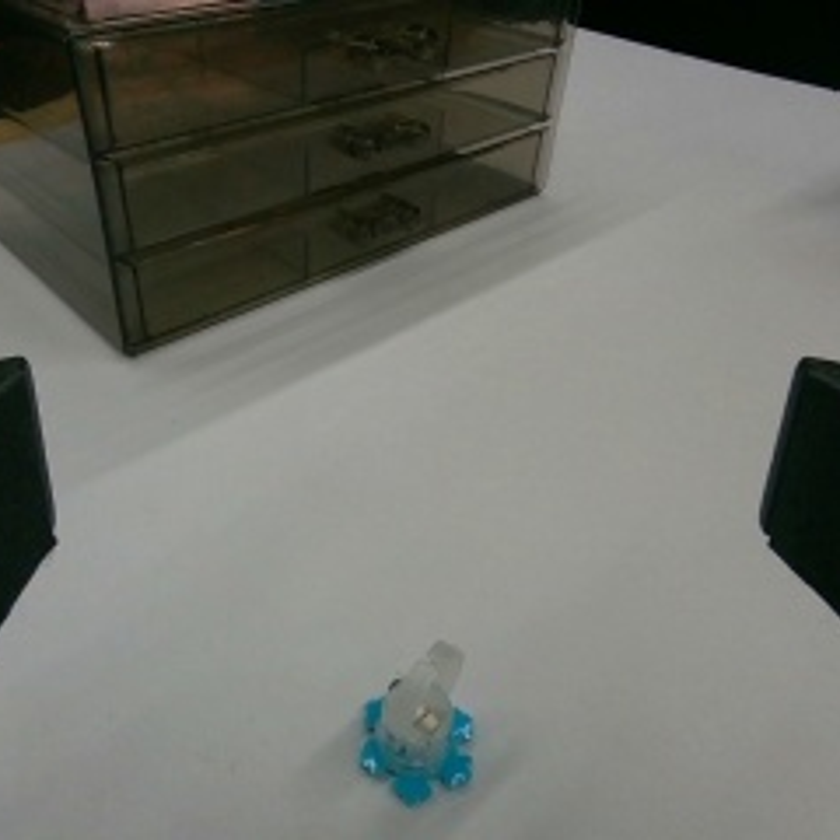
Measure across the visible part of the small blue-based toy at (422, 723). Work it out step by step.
True span ≈ 2.3 cm
Edges: (364, 719), (469, 727)
Apparent span = √((469 - 364)² + (727 - 719)²) = 105 px
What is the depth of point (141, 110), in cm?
22.5
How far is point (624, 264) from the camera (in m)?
0.338
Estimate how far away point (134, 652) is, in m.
0.178
